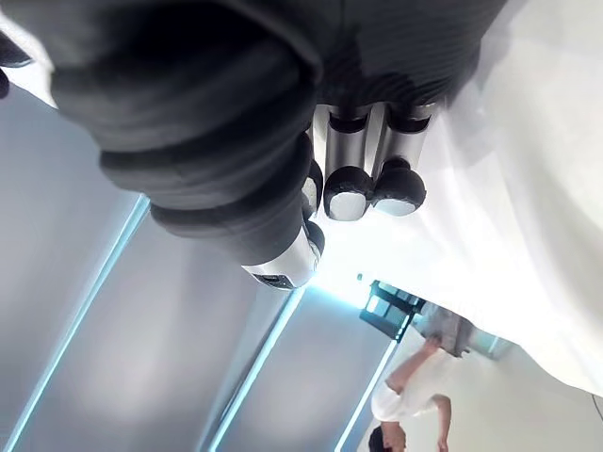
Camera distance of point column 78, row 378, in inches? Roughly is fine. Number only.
42
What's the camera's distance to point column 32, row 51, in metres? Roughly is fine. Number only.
0.04
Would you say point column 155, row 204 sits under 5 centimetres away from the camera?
no
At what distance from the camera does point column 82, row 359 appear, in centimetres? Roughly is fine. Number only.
108
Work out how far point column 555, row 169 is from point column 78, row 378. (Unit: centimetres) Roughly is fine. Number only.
144
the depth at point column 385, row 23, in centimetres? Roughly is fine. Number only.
7
